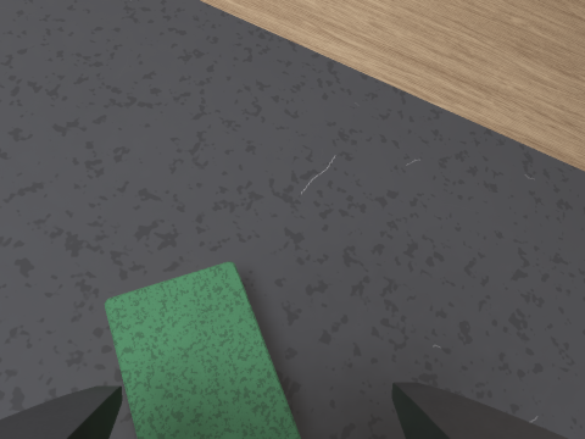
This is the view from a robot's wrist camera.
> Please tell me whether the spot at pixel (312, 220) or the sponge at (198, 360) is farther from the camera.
The spot at pixel (312, 220).
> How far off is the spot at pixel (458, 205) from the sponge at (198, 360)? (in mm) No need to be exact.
219 mm.
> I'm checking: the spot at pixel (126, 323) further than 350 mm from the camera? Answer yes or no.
No.
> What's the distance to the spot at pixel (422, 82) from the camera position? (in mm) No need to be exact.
1375 mm.
